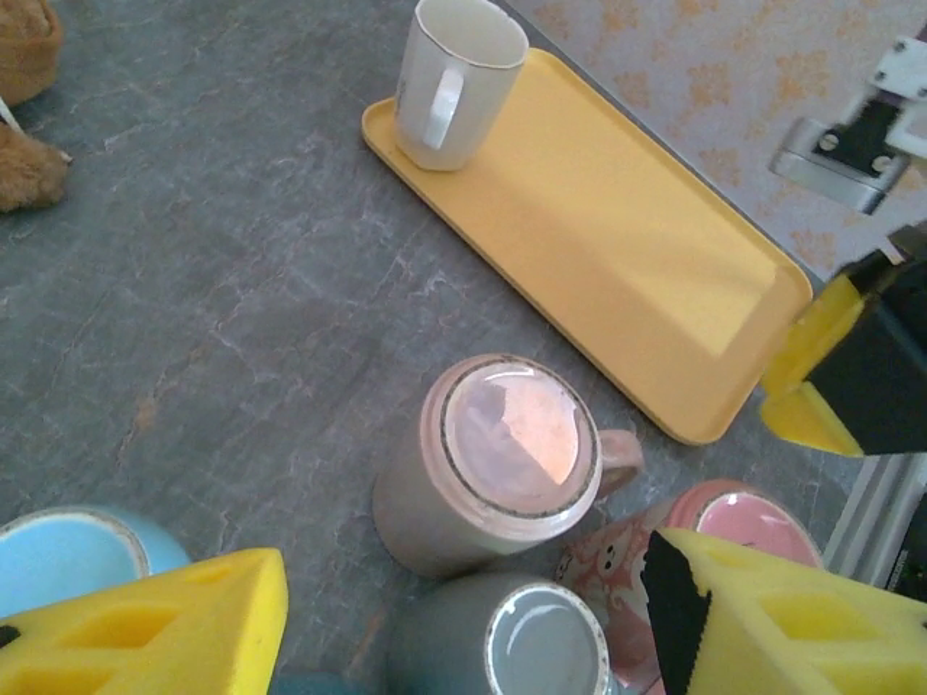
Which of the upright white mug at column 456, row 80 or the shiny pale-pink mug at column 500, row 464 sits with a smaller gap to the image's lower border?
the shiny pale-pink mug
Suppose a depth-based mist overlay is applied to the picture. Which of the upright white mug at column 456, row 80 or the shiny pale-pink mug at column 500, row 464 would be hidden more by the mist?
the upright white mug
